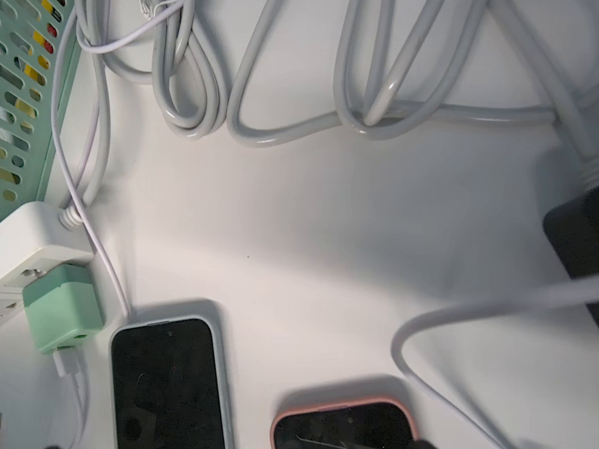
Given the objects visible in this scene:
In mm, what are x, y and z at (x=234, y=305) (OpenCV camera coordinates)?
(-40, 47, 208)

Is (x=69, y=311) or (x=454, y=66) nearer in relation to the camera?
(x=69, y=311)

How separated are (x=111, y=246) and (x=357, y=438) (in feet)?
0.617

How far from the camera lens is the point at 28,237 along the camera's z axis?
17.9cm

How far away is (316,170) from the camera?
0.221 metres

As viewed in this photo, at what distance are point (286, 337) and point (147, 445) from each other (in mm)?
102

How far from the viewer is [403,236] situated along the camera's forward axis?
0.207 meters

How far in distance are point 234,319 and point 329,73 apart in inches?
6.05

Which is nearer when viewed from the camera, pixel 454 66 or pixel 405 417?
pixel 405 417

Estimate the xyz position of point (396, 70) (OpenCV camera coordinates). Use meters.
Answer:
(0.048, -0.074, 0.204)

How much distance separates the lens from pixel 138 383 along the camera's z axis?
0.629ft

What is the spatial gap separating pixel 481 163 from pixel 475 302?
6.8 cm

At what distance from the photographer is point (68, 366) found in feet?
0.646

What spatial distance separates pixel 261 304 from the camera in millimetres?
206

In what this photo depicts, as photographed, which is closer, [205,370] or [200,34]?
[205,370]

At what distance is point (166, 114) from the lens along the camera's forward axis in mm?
221

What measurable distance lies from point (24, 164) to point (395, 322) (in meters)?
0.265

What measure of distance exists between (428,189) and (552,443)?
0.405ft

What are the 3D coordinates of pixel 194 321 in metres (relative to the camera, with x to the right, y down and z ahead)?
(-0.063, 0.055, 0.199)

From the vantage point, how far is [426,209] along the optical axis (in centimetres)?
20.9

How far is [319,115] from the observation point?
22.7 centimetres
